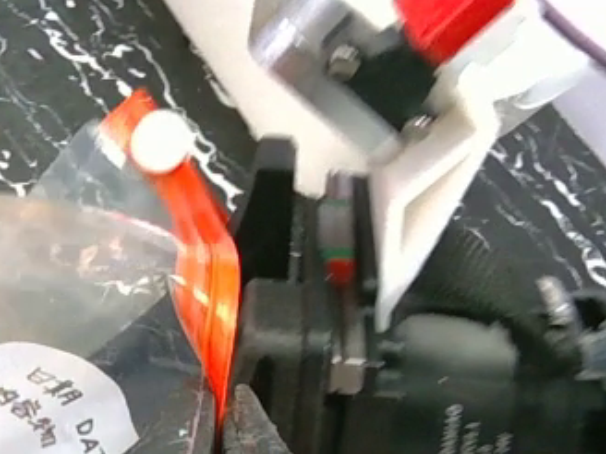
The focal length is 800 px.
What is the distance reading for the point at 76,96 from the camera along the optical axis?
1.652 feet

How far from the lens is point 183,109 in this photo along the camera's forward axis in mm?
544

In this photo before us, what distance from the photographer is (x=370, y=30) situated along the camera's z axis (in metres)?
0.152

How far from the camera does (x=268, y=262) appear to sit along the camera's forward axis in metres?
0.227

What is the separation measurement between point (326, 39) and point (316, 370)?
64mm

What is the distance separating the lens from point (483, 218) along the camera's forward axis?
25.33 inches

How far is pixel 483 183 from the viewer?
2.188 ft

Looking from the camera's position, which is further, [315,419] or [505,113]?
[505,113]

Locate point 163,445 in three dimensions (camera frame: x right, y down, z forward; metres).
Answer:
(-0.019, 0.029, 0.103)

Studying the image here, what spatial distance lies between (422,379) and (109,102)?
1.251 feet

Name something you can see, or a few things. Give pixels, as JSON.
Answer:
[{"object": "orange-red zipper", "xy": [207, 259]}]

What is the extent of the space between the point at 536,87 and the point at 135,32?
268mm

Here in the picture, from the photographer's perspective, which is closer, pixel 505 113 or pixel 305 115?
pixel 305 115

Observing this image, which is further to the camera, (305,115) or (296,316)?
(305,115)

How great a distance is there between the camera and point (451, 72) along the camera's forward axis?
15.5 centimetres

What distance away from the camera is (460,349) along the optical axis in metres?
0.191

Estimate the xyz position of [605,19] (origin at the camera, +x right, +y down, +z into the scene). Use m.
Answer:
(0.217, -0.150, 0.616)

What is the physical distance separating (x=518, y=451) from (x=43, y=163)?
1.151 feet
